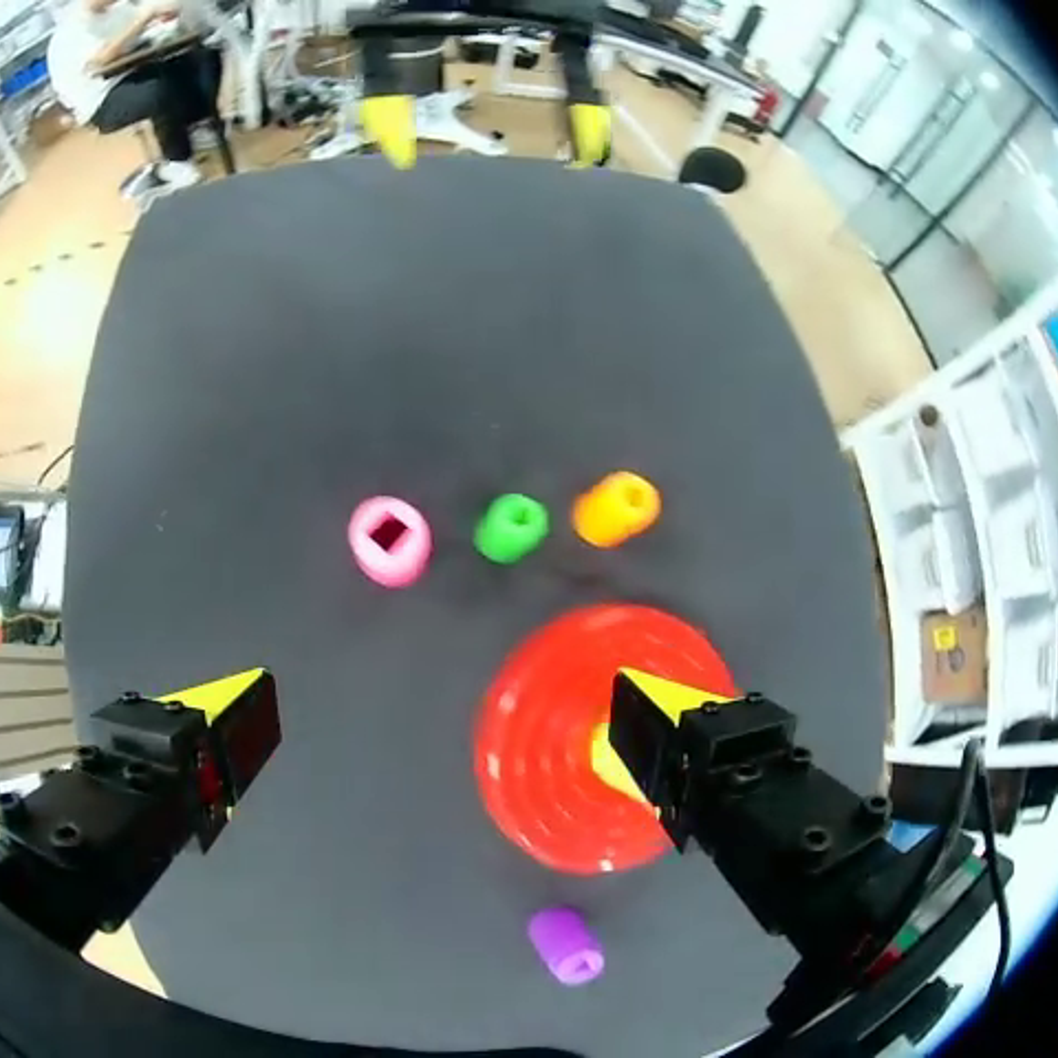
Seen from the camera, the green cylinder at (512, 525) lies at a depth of 22.7 cm.
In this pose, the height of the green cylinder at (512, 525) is 5.1 cm.
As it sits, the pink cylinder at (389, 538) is 5.1 cm tall.
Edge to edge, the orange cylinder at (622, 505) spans 3.4 cm.
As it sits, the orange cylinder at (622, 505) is 5.0 cm tall.
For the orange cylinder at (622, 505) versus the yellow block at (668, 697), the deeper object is the orange cylinder.
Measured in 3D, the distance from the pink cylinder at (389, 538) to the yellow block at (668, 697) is 16.8 cm.
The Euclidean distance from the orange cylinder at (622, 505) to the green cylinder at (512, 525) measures 6.2 cm.
